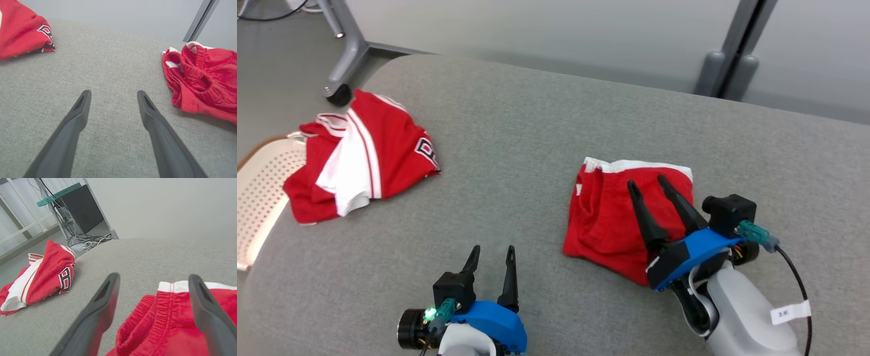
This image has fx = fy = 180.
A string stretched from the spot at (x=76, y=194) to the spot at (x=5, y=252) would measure 50.4 inches.
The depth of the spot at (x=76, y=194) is 76.3 inches.
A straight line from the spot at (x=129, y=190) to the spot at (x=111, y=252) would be 16.7 inches long.
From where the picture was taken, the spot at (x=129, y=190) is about 31.1 inches away.
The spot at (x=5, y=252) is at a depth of 99.7 inches.
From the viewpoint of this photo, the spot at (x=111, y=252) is 19.5 inches away.
